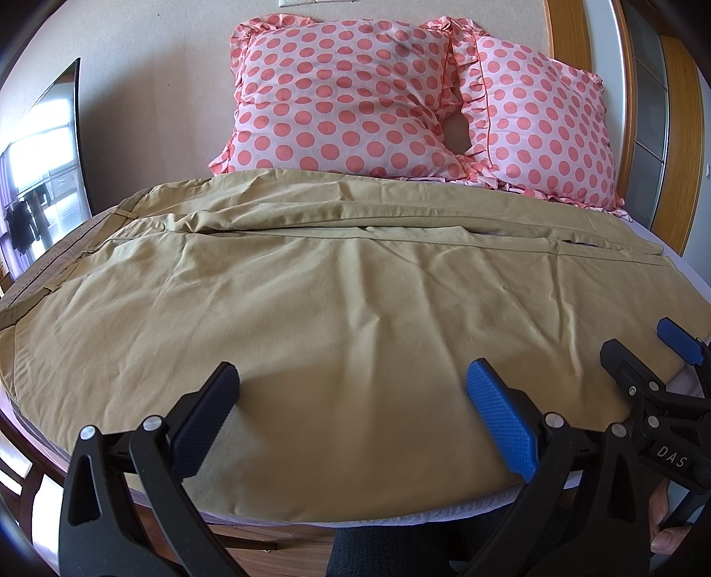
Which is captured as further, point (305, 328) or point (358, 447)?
point (305, 328)

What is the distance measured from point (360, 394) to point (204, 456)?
68 millimetres

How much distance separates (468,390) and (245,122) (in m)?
0.50

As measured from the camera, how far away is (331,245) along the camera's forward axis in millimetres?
221

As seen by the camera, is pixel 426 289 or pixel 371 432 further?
pixel 426 289

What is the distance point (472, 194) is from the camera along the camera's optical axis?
32.5cm

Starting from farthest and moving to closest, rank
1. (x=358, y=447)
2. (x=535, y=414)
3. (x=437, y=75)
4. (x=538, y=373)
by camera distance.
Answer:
1. (x=437, y=75)
2. (x=538, y=373)
3. (x=358, y=447)
4. (x=535, y=414)

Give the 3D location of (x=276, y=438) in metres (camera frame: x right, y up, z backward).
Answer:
(-0.030, -0.058, -0.091)

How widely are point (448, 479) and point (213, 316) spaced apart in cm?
14.6

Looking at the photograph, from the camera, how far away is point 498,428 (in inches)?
3.05

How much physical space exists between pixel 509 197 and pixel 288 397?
1.270 ft

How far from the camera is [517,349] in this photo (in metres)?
0.12

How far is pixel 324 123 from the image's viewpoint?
0.38 metres

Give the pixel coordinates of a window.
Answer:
(40, 178)

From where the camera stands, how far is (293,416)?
100 mm

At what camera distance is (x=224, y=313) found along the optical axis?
14.9 centimetres

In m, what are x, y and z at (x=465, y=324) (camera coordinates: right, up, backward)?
(0.062, -0.019, -0.143)

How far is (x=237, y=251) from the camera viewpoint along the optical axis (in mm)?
210
